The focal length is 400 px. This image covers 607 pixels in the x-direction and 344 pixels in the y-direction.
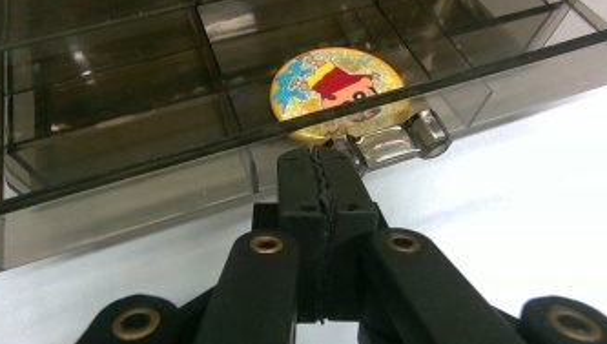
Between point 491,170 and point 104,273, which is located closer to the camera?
point 104,273

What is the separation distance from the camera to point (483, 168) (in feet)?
0.552

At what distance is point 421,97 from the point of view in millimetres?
98

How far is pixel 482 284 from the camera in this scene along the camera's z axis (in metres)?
0.145

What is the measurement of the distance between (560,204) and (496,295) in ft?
0.161

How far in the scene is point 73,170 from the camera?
14.7 centimetres

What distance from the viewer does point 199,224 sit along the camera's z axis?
0.484 feet

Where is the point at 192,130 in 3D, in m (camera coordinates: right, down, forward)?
(-0.045, -0.017, 0.157)

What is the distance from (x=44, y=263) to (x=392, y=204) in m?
0.132

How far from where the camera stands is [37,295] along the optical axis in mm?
130

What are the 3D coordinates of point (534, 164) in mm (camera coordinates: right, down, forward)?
(95, -3, 171)

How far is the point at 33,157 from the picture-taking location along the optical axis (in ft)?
0.487

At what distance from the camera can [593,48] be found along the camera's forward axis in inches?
4.41

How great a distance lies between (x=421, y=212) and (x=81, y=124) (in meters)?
0.141

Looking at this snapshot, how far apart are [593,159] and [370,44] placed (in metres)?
0.105

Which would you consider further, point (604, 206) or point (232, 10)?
point (232, 10)

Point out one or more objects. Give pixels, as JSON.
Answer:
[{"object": "red hat", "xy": [334, 93]}]

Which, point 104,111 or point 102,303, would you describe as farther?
point 104,111
